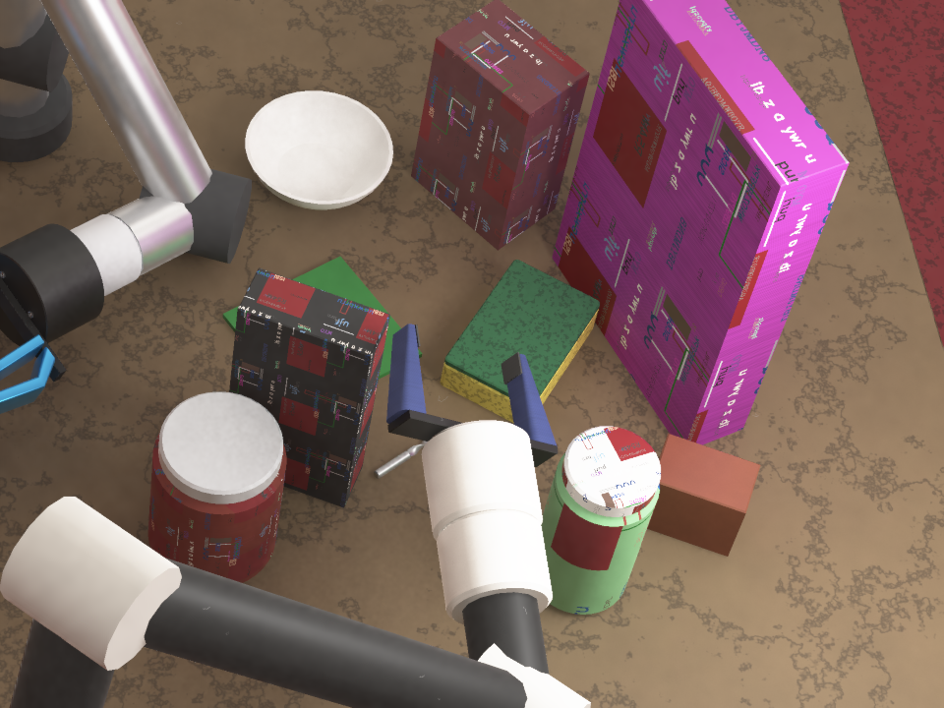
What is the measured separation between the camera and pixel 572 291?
1.83 m

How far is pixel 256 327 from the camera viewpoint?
1.61m

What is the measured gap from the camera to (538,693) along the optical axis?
4.825 feet

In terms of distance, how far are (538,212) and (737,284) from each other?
287 millimetres

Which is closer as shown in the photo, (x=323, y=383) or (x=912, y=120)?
(x=323, y=383)

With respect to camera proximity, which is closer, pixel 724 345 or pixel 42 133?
pixel 724 345

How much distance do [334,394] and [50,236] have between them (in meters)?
0.24

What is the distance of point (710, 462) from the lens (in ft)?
5.67

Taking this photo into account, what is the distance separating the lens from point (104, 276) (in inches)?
68.25

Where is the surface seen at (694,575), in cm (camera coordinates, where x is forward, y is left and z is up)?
(174.3, -15.6, -15.5)

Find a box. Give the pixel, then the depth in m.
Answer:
[311, 377], 1.628 m

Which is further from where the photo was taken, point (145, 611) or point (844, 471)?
point (844, 471)

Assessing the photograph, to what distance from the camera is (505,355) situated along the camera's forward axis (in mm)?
1792

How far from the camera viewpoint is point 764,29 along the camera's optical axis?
2067 millimetres

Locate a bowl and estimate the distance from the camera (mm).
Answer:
[319, 149], 1919 mm

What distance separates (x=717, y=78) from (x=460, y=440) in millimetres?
291

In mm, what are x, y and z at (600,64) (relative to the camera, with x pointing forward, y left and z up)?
(2019, -104, 235)

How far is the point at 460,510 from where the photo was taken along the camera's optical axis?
152.6 cm

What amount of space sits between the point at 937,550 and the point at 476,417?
1.129 feet
